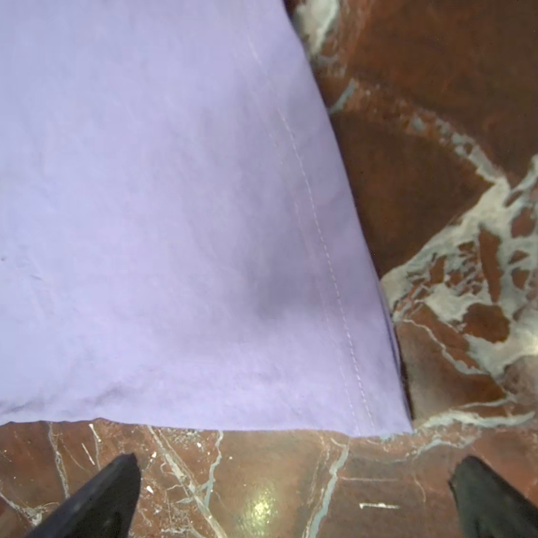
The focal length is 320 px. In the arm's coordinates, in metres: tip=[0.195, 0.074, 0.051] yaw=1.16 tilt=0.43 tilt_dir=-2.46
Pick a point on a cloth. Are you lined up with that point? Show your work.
Cloth: pixel (109, 254)
Spot straight below the gripper: (325, 395)
Gap right in the picture ≈ -0.109 m
Gap up in the picture ≈ 0.046 m
Picture right, in the arm's axes = (cos(yaw), sin(yaw)) = (cos(1.16), sin(1.16)) = (0.399, 0.917)
Picture up, in the arm's axes = (-sin(yaw), cos(yaw)) = (-0.917, 0.399)
Move = gap right × picture right + gap up × picture up = -0.109 × (0.399, 0.917) + 0.046 × (-0.917, 0.399) = (-0.086, -0.082) m
Goal = tip + move = (0.195, 0.074) + (-0.086, -0.082) = (0.109, -0.008) m
Length of the move = √((-0.086)² + (-0.082)²) = 0.119 m
Lined up (within 0.02 m)? 0.119 ≥ 0.02, so no
